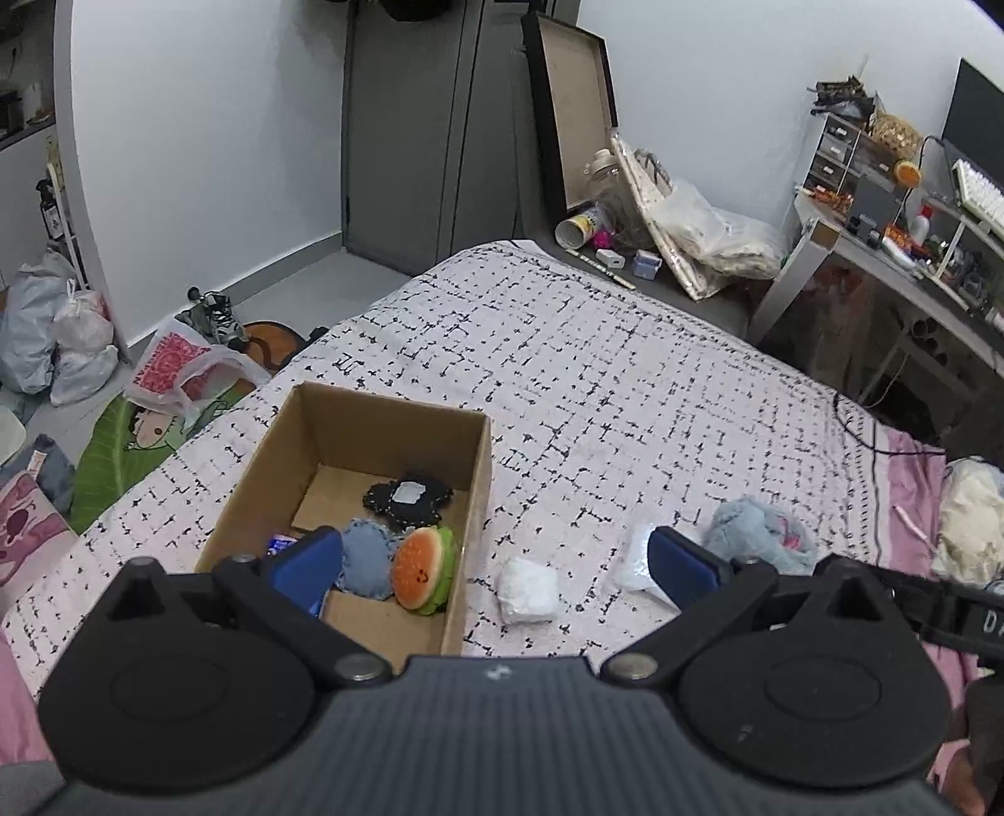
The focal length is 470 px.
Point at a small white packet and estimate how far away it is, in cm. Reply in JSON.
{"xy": [528, 587], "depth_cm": 30.6}
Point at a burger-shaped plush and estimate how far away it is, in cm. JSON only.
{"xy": [424, 569], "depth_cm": 29.0}
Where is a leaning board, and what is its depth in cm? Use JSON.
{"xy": [578, 113], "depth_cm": 79.1}
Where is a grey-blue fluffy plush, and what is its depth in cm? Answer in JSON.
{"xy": [760, 534], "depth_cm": 30.2}
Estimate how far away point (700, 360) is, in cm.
56.4
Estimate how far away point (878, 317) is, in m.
0.721
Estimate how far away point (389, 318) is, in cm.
53.6
